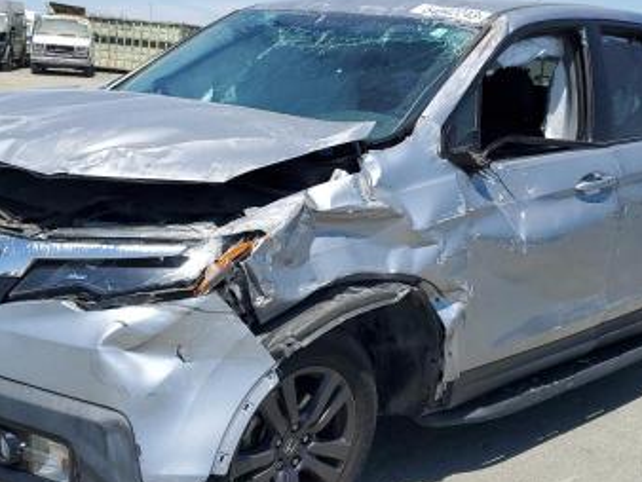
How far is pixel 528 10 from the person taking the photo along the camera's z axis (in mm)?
4314

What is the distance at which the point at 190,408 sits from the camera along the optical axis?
2768mm

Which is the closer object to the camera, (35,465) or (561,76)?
(35,465)

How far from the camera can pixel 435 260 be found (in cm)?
353

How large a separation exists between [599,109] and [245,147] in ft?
7.06

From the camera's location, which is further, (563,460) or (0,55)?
(0,55)

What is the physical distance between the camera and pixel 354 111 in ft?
12.6

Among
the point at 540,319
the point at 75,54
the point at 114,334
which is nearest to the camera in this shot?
the point at 114,334

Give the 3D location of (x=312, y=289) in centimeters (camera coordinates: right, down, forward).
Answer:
(-3, 15, 309)

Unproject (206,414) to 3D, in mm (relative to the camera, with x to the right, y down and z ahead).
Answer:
(-322, 486, 2795)

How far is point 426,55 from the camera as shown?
402 centimetres

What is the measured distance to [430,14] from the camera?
4286 mm

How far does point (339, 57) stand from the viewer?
4.19 meters

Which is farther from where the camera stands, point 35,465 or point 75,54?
point 75,54

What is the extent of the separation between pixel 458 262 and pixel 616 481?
4.44 ft

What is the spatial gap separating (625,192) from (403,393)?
1.57m

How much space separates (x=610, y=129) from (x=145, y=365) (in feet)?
9.13

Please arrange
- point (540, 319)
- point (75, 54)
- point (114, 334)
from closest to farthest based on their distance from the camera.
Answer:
point (114, 334)
point (540, 319)
point (75, 54)

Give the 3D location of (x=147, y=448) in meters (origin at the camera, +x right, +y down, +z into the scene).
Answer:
(-0.48, 0.57, 2.73)

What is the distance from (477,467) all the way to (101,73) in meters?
35.6

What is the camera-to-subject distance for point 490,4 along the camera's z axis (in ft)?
14.3

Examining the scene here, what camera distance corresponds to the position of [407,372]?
3.67 meters

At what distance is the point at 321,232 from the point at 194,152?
47cm
